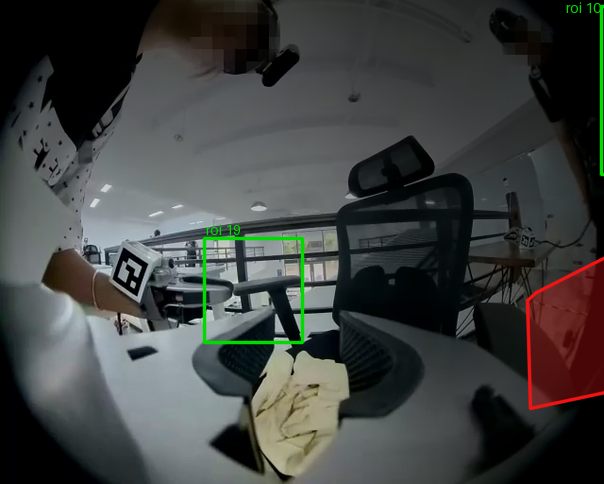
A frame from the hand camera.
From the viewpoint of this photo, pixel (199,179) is 3.5 meters away.
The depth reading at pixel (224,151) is 3.3 meters.
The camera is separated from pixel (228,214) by 5.2 meters.
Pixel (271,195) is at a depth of 6.4 meters.
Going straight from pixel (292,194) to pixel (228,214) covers 2.9 meters.
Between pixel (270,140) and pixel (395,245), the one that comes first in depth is pixel (395,245).
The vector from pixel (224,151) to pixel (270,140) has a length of 1.4 meters.
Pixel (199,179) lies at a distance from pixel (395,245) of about 5.0 meters.
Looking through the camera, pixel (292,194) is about 6.4 meters away.
